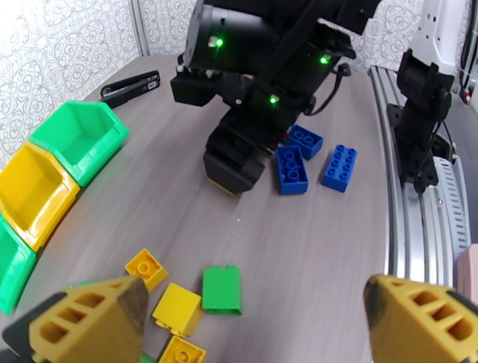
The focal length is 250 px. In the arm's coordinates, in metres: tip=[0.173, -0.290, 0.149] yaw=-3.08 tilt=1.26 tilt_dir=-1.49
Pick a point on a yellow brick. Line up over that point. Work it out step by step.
Yellow brick: at (180, 350)
Going straight down, the gripper lands at: (261, 334)
Error right in the image ≈ -0.069 m
Error up in the image ≈ -0.022 m
Image right, in the arm's axes = (cos(yaw), sin(yaw)) = (cos(-3.08), sin(-3.08)) = (-0.998, -0.062)
Image up, in the arm's axes = (-sin(yaw), cos(yaw)) = (0.062, -0.998)
Move = error right * image right + error up * image up = -0.069 * (-0.998, -0.062) + (-0.022) * (0.062, -0.998) = (0.067, 0.026) m
New position = tip + move = (0.173, -0.290) + (0.067, 0.026) = (0.240, -0.264) m
Distance to move = sqrt(0.067^2 + 0.026^2) = 0.072 m
Lined up already (within 0.02 m)? 0.072 >= 0.02, so no
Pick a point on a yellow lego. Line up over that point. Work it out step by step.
Yellow lego: at (143, 266)
Going straight down, the gripper lands at: (261, 334)
Error right in the image ≈ -0.117 m
Error up in the image ≈ 0.061 m
Image right, in the arm's axes = (cos(yaw), sin(yaw)) = (cos(-3.08), sin(-3.08)) = (-0.998, -0.062)
Image up, in the arm's axes = (-sin(yaw), cos(yaw)) = (0.062, -0.998)
Move = error right * image right + error up * image up = -0.117 * (-0.998, -0.062) + 0.061 * (0.062, -0.998) = (0.121, -0.054) m
New position = tip + move = (0.173, -0.290) + (0.121, -0.054) = (0.294, -0.344) m
Distance to move = sqrt(0.121^2 + (-0.054)^2) = 0.133 m
Lined up already (within 0.02 m)? 0.133 >= 0.02, so no
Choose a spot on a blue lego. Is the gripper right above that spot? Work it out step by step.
Blue lego: at (339, 171)
Going straight down, the gripper lands at: (261, 334)
Error right in the image ≈ 0.102 m
Error up in the image ≈ 0.180 m
Image right, in the arm's axes = (cos(yaw), sin(yaw)) = (cos(-3.08), sin(-3.08)) = (-0.998, -0.062)
Image up, in the arm's axes = (-sin(yaw), cos(yaw)) = (0.062, -0.998)
Move = error right * image right + error up * image up = 0.102 * (-0.998, -0.062) + 0.180 * (0.062, -0.998) = (-0.091, -0.186) m
New position = tip + move = (0.173, -0.290) + (-0.091, -0.186) = (0.082, -0.476) m
Distance to move = sqrt((-0.091)^2 + (-0.186)^2) = 0.207 m
Lined up (within 0.02 m)? 0.207 >= 0.02, so no
